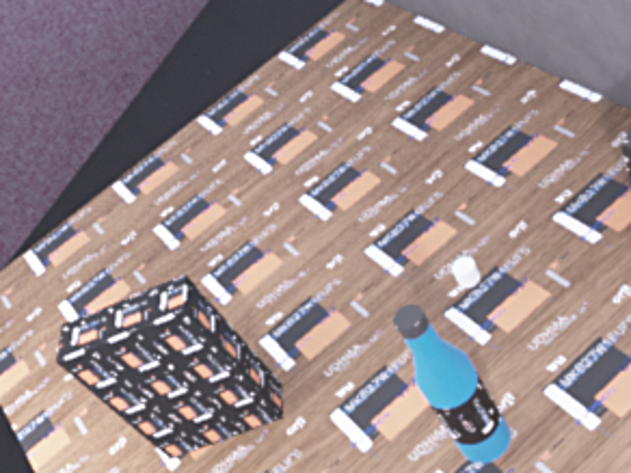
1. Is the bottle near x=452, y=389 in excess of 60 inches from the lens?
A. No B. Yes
A. No
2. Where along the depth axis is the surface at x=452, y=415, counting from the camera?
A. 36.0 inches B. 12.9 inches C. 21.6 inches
A. 36.0 inches
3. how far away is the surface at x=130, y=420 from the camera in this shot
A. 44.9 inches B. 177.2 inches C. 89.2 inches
A. 44.9 inches
